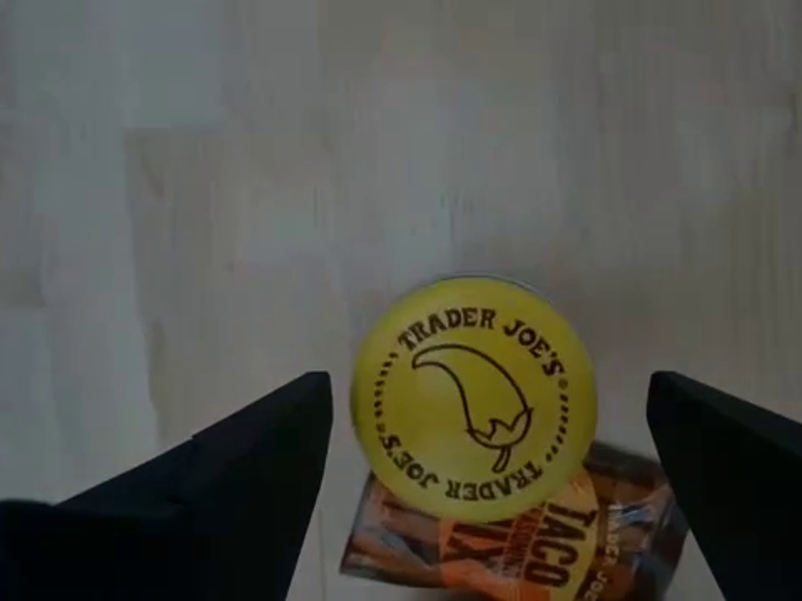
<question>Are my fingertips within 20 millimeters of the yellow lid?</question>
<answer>Yes.</answer>
